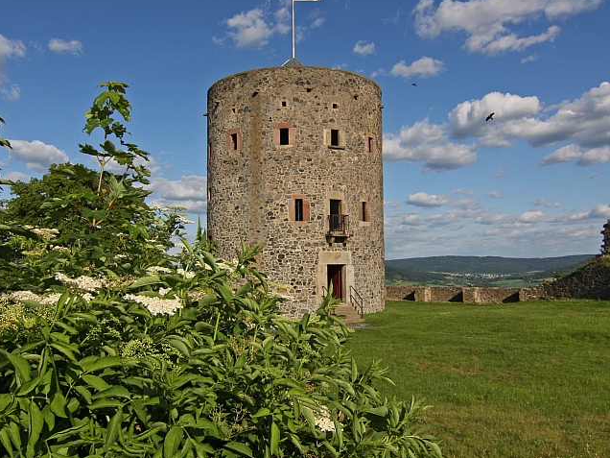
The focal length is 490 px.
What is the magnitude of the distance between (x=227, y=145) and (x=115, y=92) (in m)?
20.8

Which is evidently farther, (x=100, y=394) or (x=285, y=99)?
(x=285, y=99)

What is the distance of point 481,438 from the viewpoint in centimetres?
699

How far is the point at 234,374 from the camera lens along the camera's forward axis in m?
2.40

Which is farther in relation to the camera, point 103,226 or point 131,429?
point 103,226

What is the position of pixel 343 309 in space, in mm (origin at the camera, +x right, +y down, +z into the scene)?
(1746, 3651, 22893)

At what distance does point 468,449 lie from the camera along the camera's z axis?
6561 millimetres

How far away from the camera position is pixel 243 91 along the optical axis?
2340 centimetres

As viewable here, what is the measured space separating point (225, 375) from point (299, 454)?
0.64 metres

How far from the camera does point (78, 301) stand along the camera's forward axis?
8.10ft

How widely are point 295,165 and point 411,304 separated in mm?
11400

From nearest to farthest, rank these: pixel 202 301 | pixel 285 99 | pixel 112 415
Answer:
1. pixel 112 415
2. pixel 202 301
3. pixel 285 99

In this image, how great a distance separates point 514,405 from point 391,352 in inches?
193

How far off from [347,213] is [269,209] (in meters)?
3.72

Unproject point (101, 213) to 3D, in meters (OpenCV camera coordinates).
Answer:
(-1.29, -0.10, 3.10)

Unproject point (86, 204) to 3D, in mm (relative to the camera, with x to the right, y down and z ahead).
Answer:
(-1596, -184, 3563)

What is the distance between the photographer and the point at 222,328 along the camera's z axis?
9.55ft

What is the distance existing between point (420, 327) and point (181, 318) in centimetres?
1684

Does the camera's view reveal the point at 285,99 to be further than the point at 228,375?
Yes

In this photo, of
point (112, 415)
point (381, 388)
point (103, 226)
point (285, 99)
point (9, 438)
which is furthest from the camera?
point (285, 99)

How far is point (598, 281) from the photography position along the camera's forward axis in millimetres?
28032

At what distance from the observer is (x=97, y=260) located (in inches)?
121

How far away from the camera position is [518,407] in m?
8.44
